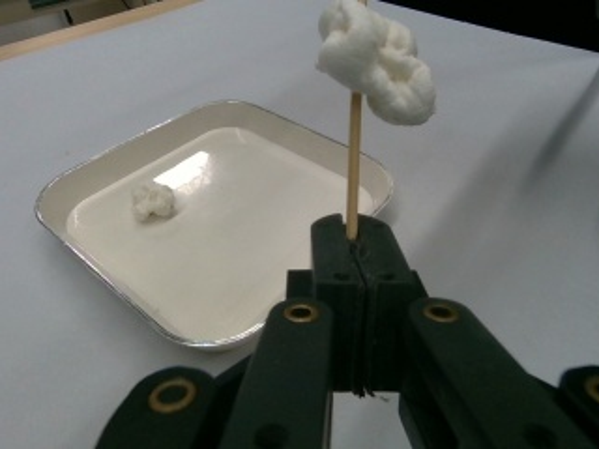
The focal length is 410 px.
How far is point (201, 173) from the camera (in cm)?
25.3
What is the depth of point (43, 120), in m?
0.30
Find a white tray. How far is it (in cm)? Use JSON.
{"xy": [195, 266], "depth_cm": 20.2}
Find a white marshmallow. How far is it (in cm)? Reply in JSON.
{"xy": [369, 51], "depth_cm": 9.5}
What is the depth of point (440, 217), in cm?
23.4
